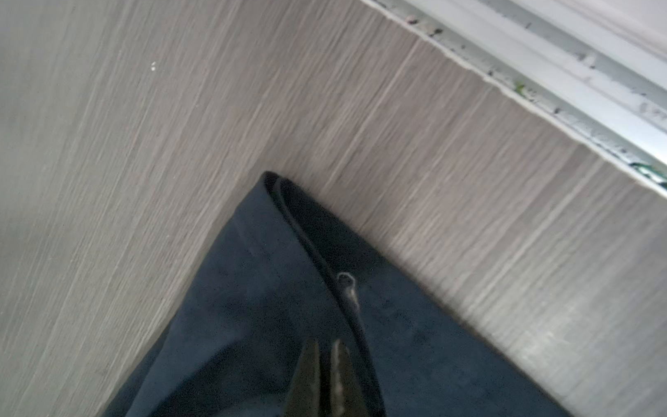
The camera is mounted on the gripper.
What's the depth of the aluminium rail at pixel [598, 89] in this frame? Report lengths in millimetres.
108
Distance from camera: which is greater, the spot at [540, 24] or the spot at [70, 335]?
spot at [70, 335]
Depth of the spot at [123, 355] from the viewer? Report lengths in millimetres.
216
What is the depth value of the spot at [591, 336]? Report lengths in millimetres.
116
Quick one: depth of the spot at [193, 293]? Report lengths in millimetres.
170
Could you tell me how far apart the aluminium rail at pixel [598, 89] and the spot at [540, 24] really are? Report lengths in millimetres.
35
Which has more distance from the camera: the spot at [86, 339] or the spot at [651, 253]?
spot at [86, 339]
